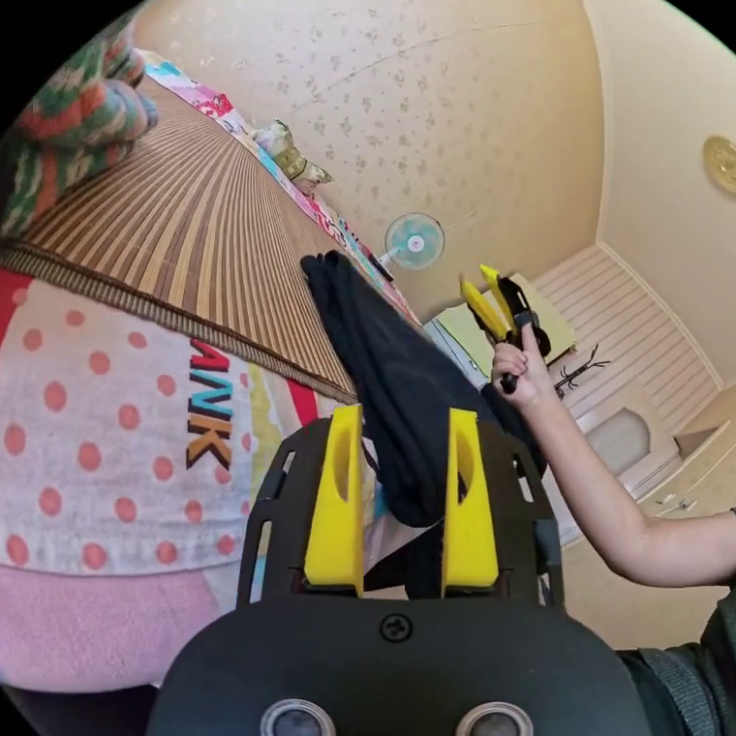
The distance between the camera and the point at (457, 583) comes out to 2 inches.
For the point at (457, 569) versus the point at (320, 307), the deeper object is the point at (320, 307).
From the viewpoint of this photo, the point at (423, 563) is 21 inches away.
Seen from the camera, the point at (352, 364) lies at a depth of 14 inches.
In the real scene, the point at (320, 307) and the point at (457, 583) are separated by 17 inches, point to point.
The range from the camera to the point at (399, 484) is 11 inches.
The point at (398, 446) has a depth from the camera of 11 inches.
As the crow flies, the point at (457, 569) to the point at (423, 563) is 25 inches.
